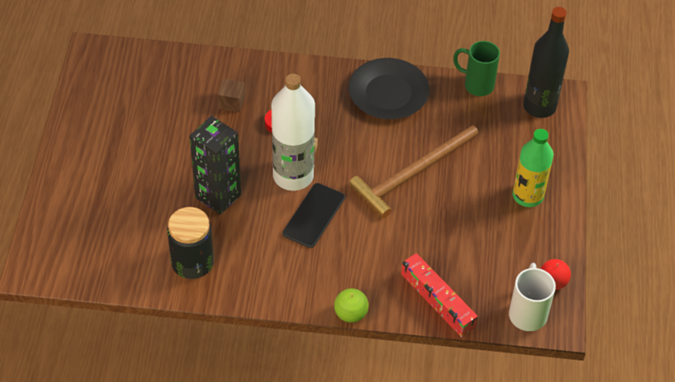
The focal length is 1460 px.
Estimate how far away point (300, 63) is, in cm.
334.5
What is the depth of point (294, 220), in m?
3.071
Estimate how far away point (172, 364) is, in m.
3.826
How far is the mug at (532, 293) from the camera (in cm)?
299.1
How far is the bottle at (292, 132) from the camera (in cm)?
295.5
